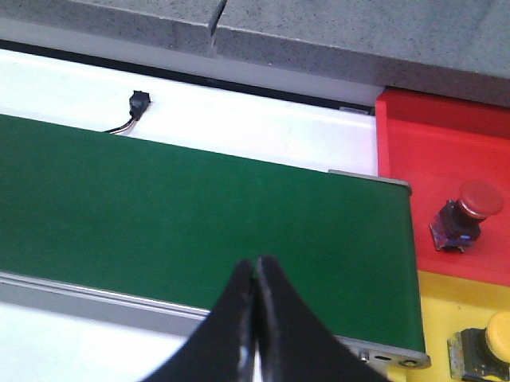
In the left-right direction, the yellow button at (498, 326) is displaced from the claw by 17.3 cm right.
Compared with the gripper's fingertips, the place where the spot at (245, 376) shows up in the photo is lower.
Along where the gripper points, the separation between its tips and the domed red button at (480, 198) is 23.0 cm.
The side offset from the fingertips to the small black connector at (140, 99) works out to 14.6 cm left.
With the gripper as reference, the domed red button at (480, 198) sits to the right.
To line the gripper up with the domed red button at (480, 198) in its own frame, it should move 19.9 cm right and 6.7 cm down.
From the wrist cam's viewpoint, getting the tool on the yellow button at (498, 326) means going down.
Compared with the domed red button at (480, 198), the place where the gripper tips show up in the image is lower.
